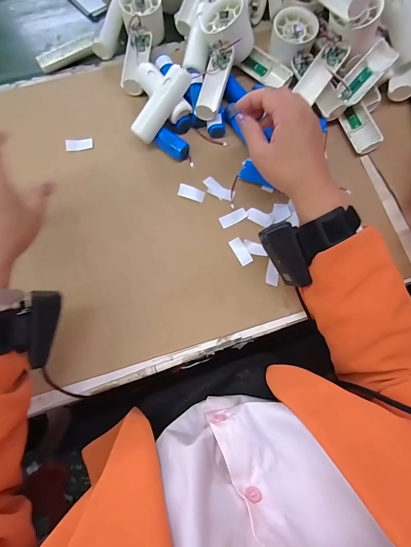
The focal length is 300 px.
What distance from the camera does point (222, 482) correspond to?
237 mm

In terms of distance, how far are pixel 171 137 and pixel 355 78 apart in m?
0.250

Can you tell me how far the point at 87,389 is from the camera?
1.101ft

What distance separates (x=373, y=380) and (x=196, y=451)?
0.622 ft

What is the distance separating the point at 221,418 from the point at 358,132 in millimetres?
385

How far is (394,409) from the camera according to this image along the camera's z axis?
0.833ft

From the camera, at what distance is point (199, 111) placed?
37.8 centimetres

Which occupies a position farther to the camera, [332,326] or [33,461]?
[33,461]

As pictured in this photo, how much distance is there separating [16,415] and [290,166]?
33.4cm

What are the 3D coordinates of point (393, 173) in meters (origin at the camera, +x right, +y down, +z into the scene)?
(0.243, -0.130, 0.389)

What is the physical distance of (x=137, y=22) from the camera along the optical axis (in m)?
0.407

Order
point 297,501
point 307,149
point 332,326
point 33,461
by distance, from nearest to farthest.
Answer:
point 297,501 → point 307,149 → point 332,326 → point 33,461

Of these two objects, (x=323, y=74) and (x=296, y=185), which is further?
(x=323, y=74)

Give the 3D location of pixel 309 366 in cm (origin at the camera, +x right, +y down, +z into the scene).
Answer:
(14.2, 12.7, 40.8)

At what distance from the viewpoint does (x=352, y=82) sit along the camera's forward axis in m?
0.390

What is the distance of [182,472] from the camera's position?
0.762ft

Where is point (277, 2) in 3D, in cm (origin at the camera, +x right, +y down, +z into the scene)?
(10.6, -39.9, 44.2)

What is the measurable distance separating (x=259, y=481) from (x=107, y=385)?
18.7 centimetres

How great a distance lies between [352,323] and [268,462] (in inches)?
6.05

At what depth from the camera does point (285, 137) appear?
0.292m

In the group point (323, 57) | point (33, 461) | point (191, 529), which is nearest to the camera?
point (191, 529)

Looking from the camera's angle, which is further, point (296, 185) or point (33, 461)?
point (33, 461)

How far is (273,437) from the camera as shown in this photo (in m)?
0.254
